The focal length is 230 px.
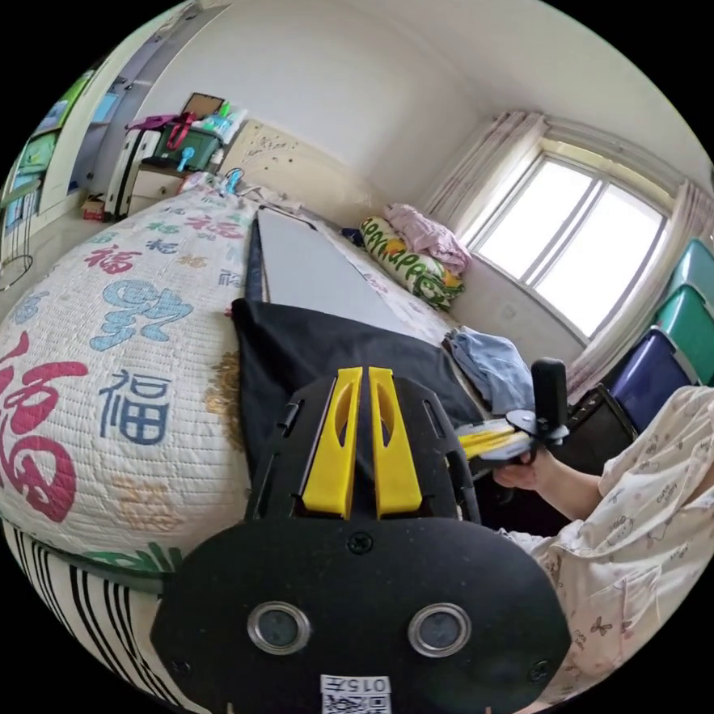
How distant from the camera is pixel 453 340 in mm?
1124

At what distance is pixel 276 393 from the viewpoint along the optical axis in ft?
1.172

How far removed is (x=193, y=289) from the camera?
0.453m

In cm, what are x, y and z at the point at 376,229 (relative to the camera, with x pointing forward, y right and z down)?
(244.9, 21.9, -150.9)

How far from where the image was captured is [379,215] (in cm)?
276.3

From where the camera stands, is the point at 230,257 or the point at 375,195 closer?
the point at 230,257

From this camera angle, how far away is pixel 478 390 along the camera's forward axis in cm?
101.3

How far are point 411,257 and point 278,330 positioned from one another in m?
1.931

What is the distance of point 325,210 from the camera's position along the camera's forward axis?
2.641m

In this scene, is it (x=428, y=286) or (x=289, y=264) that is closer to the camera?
(x=289, y=264)

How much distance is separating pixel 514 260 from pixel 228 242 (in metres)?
2.896

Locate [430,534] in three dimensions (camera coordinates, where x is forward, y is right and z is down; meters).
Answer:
(0.045, 0.018, 0.045)

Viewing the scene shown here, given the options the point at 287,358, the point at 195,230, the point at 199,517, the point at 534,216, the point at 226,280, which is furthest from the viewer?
the point at 534,216

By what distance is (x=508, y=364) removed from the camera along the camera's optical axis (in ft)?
3.226

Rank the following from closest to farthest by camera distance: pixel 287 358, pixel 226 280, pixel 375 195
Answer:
pixel 287 358 < pixel 226 280 < pixel 375 195

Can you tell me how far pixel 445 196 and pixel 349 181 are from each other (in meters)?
1.324

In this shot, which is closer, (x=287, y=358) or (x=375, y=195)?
(x=287, y=358)

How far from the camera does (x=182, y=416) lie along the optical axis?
0.250 meters

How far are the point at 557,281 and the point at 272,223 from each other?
8.902 feet

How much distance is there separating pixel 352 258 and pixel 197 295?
1.522m

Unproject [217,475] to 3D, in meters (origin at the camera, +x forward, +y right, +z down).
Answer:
(0.227, -0.174, 0.144)

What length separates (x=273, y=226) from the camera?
1.232 metres

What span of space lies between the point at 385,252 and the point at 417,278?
1.614ft
